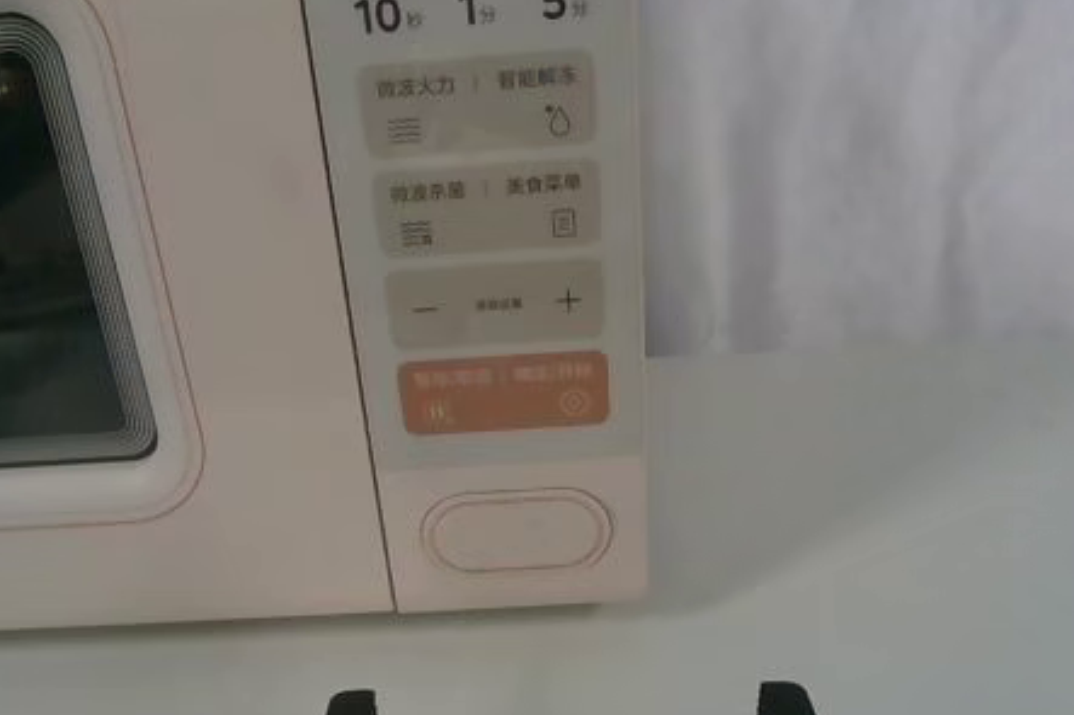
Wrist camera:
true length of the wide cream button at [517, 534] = 2.3in
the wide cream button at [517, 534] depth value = 11.5in
